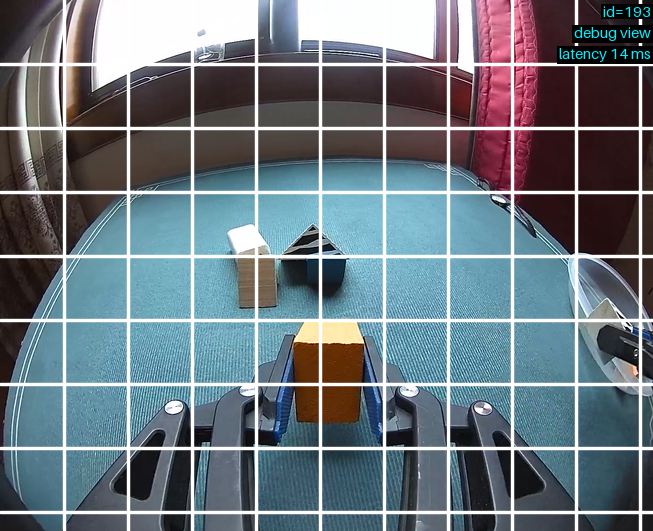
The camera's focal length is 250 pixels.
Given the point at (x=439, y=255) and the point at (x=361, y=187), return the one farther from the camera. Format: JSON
{"result": "point at (x=361, y=187)"}

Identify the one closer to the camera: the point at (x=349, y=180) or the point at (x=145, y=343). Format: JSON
{"result": "point at (x=145, y=343)"}

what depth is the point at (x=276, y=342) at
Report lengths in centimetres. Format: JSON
{"result_cm": 16.2}

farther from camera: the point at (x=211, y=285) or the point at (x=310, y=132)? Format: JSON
{"result": "point at (x=310, y=132)"}

